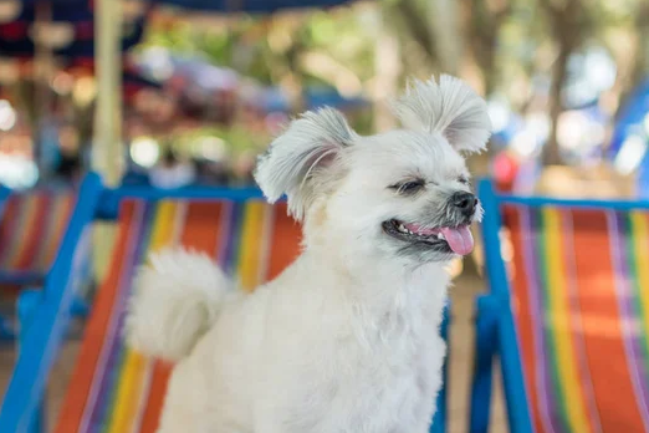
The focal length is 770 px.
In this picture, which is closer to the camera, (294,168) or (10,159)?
(294,168)

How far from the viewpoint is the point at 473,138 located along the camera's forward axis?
192 centimetres

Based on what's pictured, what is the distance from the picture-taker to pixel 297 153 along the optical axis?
1.65m

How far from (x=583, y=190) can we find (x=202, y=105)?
9730 mm

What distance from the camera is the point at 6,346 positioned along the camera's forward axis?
5.23 metres

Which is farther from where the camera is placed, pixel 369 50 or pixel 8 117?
pixel 369 50

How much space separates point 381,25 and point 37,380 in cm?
1257

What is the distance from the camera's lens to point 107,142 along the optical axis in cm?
505

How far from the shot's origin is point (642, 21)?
1411 centimetres

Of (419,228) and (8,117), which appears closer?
(419,228)

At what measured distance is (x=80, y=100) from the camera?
13.0 m

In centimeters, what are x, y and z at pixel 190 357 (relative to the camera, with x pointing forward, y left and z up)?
(199, 35, -36)

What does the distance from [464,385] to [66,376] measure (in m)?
2.33

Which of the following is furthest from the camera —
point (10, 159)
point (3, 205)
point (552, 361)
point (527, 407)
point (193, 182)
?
point (10, 159)

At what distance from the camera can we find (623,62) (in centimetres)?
1718

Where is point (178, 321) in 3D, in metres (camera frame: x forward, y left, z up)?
(2.03, 0.39, -0.28)

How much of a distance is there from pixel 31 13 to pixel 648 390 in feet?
24.7

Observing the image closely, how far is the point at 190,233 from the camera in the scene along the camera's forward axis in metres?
2.76

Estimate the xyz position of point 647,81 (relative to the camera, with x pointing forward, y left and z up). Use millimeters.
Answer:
(16473, -6908, 2888)

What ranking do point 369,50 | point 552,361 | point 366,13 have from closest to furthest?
point 552,361 → point 366,13 → point 369,50

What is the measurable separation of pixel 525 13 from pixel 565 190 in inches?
376

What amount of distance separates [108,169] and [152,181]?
5.34 meters

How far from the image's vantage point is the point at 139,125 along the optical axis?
20418 millimetres
